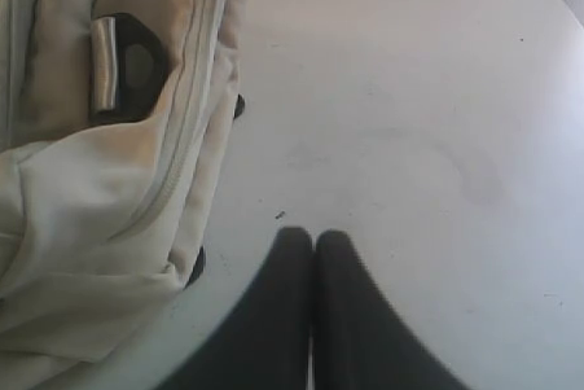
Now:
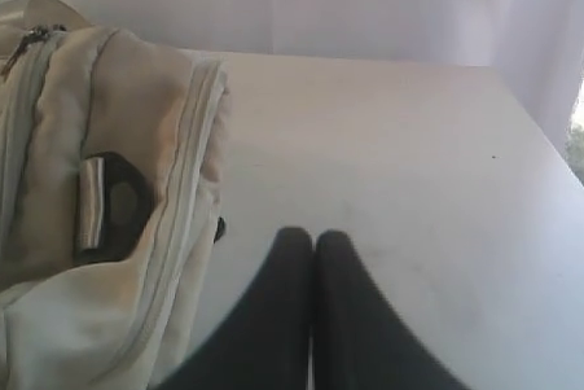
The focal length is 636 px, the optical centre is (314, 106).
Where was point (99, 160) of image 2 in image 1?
[110, 19]
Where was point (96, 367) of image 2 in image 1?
[116, 223]
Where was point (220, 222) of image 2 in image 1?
[239, 100]
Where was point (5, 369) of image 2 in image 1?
[22, 221]
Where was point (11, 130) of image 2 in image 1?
out of view
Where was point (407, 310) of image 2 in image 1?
[428, 187]
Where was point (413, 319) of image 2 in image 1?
[435, 195]
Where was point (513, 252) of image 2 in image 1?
[538, 133]
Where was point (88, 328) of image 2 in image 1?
[107, 185]
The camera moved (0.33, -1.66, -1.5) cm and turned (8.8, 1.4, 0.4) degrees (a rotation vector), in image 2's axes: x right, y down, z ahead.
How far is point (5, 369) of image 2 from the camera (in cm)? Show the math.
Same point in image 1: (22, 221)
Lens distortion: small
With the camera's turn undone = (22, 221) rotated by (-8.8, -1.4, -0.4) degrees = (-9, 330)
Disparity in y = 330 - 369 = -39 px
Pixels from centre = 330 - 106 = 224 px
Depth = (focal length * move down - pixels from centre * move ahead) / disparity = (636 * (-1.66) - 224 * (-1.5)) / (-39) = (-1055.76 - (-336)) / (-39) = -719.76 / (-39) = 18.5 cm
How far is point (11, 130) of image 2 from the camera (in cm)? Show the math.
Same point in image 1: out of view, so can't triangulate
Depth by eye ≈ 26.1 cm
